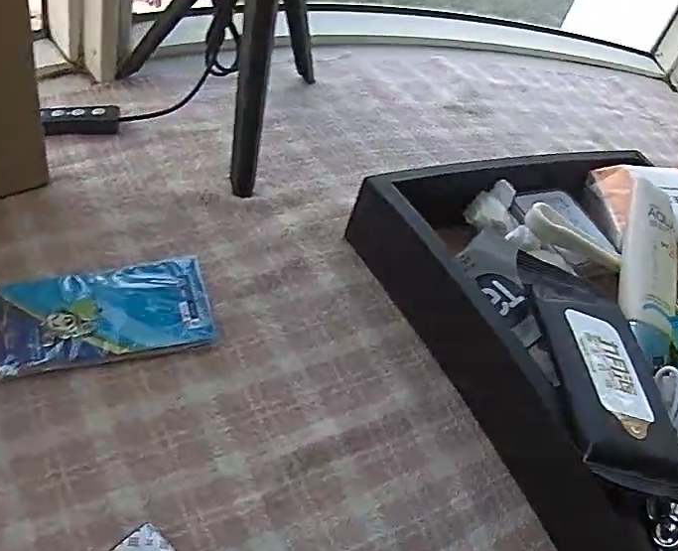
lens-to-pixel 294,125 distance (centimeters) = 44.7
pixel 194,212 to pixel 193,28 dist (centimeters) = 22.5
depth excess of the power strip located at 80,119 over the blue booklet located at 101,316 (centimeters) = 9.5
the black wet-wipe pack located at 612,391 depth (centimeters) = 27.6
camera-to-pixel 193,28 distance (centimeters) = 48.7
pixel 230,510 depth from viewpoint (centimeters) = 24.0
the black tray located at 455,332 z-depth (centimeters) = 31.3
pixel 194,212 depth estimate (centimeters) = 35.6
